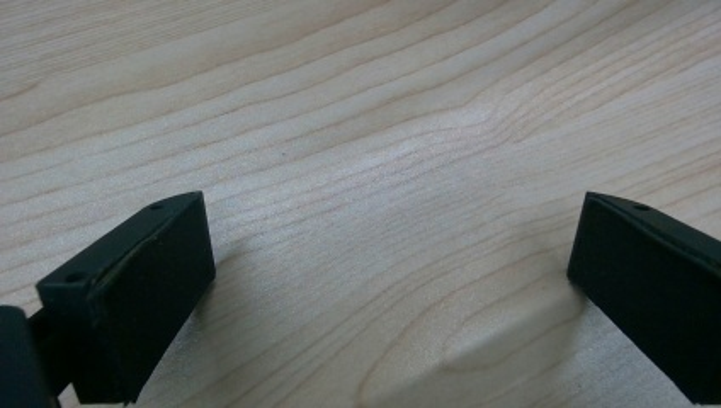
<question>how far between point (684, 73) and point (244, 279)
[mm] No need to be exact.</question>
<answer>173 mm</answer>
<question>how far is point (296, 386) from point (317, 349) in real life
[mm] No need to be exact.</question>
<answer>10 mm</answer>
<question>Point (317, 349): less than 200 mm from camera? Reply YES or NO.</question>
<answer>YES</answer>
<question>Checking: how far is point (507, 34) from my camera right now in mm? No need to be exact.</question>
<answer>147 mm</answer>
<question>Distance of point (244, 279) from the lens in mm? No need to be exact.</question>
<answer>103 mm</answer>
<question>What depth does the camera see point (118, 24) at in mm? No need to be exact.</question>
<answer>146 mm</answer>
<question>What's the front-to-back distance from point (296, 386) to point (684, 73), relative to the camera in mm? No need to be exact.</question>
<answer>47 mm</answer>
